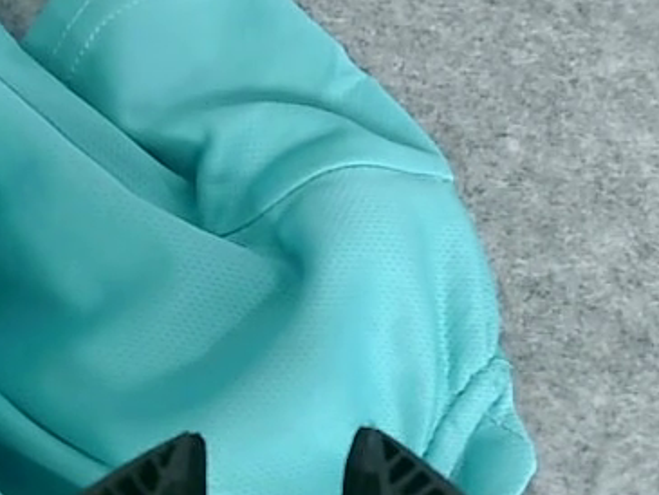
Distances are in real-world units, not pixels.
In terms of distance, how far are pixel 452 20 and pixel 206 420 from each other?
12.3 cm

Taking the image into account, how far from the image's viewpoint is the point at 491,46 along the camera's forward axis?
0.215m

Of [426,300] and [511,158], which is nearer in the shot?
[426,300]

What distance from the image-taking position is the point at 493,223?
0.664 ft

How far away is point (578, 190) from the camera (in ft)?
0.673

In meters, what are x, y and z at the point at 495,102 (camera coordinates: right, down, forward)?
(0.042, -0.036, 0.211)

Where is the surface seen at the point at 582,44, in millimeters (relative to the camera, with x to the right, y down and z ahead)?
(64, -52, 216)

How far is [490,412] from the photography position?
0.178 metres

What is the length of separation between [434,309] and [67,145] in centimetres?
8.5

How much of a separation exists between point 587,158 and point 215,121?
0.093 meters

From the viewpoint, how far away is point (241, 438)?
0.156m

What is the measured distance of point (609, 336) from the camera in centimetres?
19.5

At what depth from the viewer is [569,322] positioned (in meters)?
0.196

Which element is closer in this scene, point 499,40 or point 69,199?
point 69,199

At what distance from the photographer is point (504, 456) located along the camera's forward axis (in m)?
0.174

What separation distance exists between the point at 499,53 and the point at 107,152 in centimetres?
10.2

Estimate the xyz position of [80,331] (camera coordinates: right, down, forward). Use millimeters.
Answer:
(-52, 18, 168)

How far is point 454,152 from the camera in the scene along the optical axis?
20.7cm

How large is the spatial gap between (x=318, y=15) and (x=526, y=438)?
118 millimetres

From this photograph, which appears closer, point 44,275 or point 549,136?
point 44,275

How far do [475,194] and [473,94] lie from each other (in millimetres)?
26
